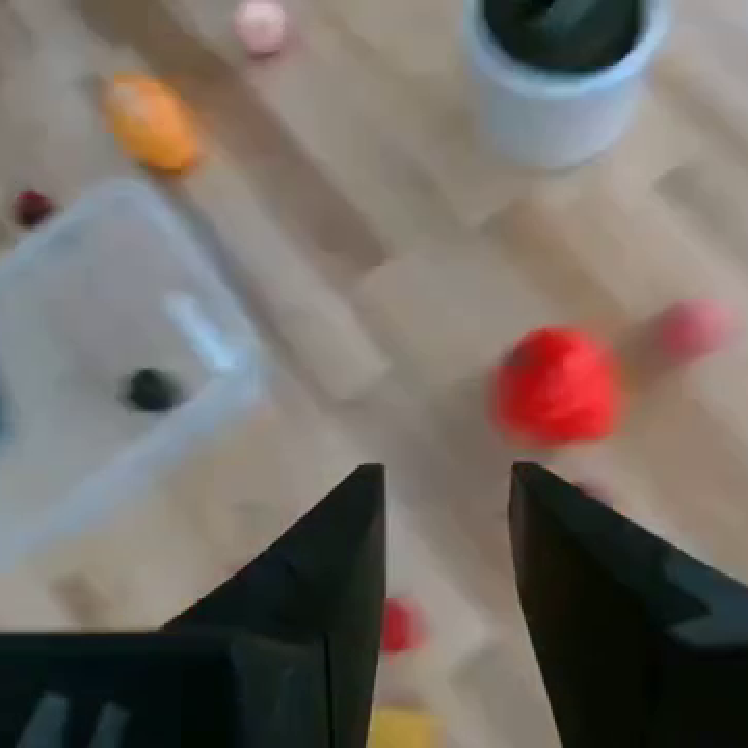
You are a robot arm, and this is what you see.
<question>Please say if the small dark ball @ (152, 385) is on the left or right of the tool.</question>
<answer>left</answer>
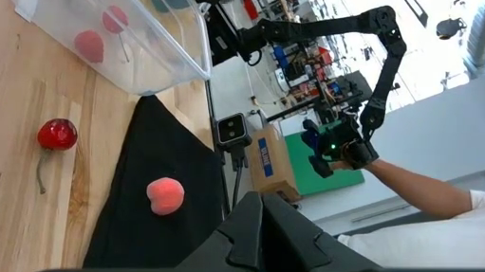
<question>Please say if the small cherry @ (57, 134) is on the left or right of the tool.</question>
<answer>left</answer>
